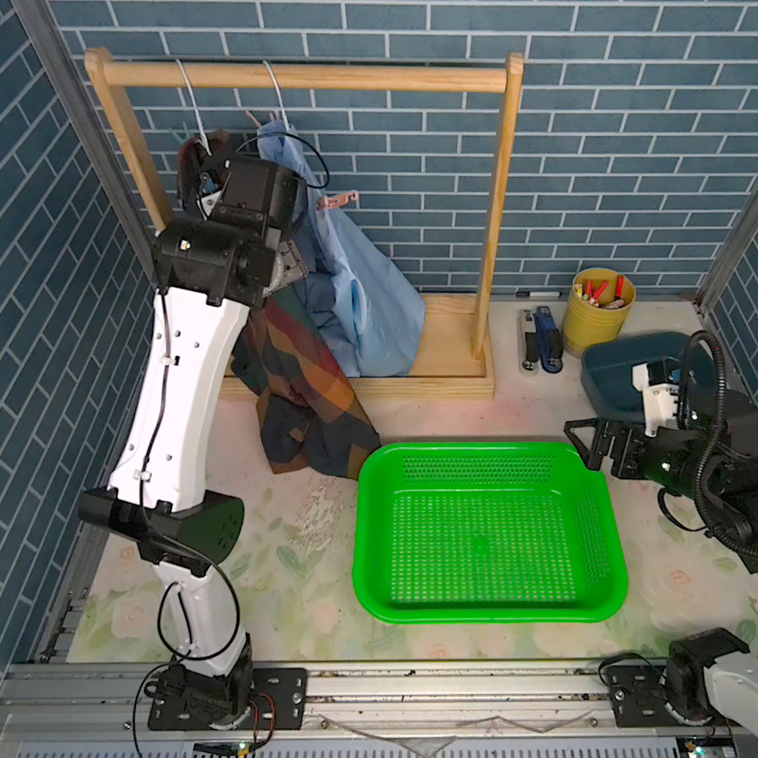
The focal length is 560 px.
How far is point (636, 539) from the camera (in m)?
0.90
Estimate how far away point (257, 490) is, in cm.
95.4
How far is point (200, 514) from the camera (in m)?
0.47
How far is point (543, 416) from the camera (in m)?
1.05
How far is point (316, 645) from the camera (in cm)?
79.9
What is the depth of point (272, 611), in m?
0.83
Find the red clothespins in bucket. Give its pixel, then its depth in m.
(597, 296), 1.085 m
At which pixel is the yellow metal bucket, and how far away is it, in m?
(601, 296), 1.091 m
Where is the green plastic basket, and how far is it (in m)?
(446, 533), 0.899 m
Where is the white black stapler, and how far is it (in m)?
(531, 337), 1.126 m
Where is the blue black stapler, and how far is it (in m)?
(549, 335), 1.130 m
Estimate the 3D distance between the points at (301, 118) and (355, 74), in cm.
28.4
